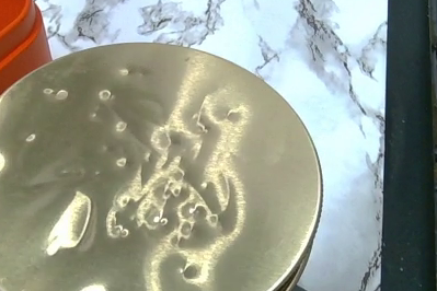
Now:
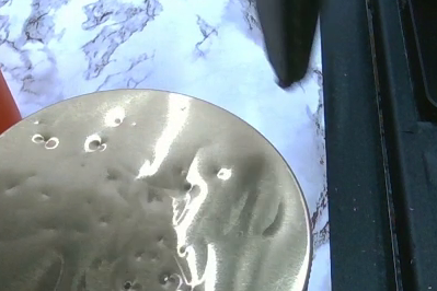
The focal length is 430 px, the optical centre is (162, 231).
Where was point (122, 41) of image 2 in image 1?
hidden
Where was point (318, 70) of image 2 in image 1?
[381, 116]
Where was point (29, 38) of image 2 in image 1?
[80, 35]
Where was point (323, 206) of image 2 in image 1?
[376, 266]
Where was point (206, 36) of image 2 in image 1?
[267, 61]
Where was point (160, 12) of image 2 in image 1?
[221, 27]
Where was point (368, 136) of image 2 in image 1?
[425, 194]
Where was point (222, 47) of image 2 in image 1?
[283, 75]
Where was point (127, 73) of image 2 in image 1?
hidden
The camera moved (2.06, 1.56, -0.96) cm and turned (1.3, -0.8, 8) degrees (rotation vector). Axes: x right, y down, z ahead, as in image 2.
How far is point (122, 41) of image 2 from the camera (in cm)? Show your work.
Same point in image 1: hidden, so can't triangulate
Estimated depth: about 23.0 cm
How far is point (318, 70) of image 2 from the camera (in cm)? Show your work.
Same point in image 1: (381, 116)
Lens distortion: small
Without the rotation = (381, 116) rotated by (-1.3, 0.8, -8) degrees = (370, 96)
Disparity in x = 370 - 318 = 52 px
Pixels from centre = 370 - 162 = 208 px
Depth = (focal length * move right - pixels from centre * move ahead) / disparity = (430 * 2.06 - 208 * (-0.96)) / 52 = (885.8 - (-199.68)) / 52 = 1085.48 / 52 = 20.9 cm
